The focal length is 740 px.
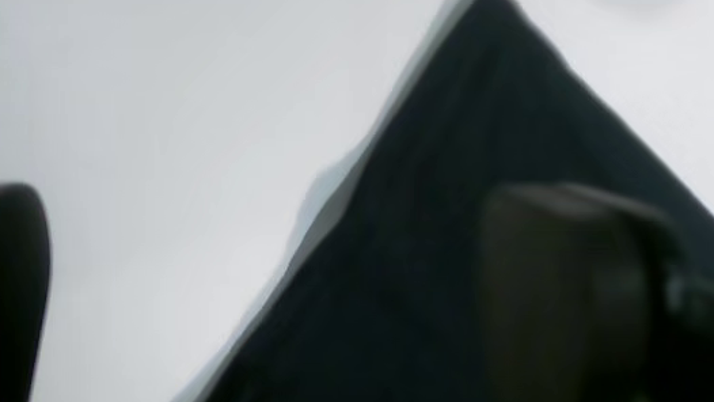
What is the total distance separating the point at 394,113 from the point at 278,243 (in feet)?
0.23

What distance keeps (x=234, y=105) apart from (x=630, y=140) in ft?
0.58

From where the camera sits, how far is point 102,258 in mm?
238

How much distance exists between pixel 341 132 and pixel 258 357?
9.0cm

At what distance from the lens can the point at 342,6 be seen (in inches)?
11.45

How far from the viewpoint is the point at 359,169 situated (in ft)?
0.92

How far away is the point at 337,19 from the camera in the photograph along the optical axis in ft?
0.95

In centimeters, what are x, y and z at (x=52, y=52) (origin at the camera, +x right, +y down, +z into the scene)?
(-10.2, -4.9, 23.9)

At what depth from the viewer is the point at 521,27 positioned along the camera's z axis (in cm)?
32.2

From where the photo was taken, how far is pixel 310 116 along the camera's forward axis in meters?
0.28

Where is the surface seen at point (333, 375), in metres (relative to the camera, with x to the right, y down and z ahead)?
(-0.009, 0.060, 0.251)

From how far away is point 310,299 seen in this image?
0.860 feet

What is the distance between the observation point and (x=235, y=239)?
0.26m

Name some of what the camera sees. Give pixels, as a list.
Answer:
- shirt [371, 397]

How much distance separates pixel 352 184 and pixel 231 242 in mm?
51
